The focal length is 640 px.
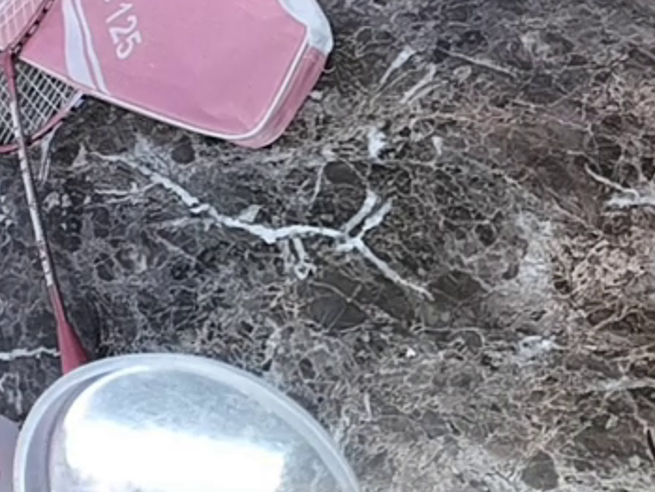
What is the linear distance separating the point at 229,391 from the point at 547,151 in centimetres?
21.3

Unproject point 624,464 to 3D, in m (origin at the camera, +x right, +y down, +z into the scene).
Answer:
(0.123, 0.093, 0.239)

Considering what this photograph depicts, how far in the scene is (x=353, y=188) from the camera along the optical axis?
30.7 centimetres

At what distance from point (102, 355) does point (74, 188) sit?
10.8 centimetres

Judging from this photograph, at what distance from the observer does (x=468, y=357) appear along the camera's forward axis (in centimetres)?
27.4

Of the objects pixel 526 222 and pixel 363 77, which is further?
pixel 363 77

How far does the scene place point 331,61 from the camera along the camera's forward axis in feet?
1.053

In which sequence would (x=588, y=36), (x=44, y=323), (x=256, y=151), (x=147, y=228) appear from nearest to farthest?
(x=588, y=36) → (x=256, y=151) → (x=147, y=228) → (x=44, y=323)

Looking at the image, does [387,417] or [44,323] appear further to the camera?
[44,323]

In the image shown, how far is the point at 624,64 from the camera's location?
0.259m

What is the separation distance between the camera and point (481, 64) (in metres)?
0.288

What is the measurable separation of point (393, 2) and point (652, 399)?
22.6cm

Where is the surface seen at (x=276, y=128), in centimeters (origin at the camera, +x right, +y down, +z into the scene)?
(-2.6, -5.9, 31.9)

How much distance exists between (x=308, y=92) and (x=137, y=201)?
121 mm

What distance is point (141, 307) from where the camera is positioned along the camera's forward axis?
0.352m

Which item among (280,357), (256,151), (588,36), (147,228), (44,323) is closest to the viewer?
(588,36)

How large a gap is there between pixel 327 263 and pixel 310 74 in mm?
95

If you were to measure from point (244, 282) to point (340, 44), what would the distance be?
0.432 ft

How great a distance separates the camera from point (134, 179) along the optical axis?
1.202ft

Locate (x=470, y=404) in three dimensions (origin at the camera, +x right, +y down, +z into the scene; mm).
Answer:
(62, 70, 271)

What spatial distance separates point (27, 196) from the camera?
1.338ft

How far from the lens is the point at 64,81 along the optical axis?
0.381 meters
